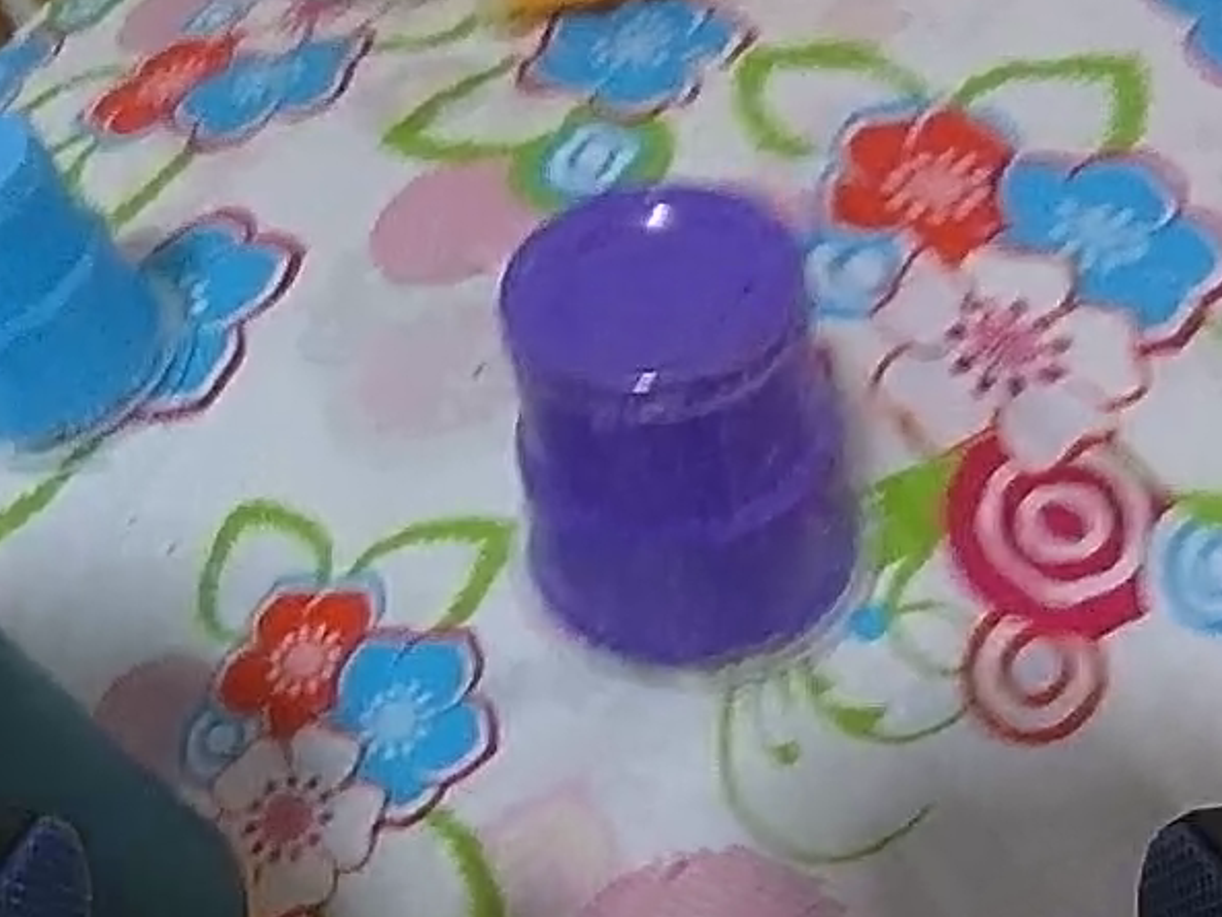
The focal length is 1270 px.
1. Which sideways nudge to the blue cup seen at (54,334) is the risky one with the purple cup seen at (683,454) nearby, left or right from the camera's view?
right
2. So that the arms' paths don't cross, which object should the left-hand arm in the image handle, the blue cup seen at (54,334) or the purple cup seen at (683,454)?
the blue cup
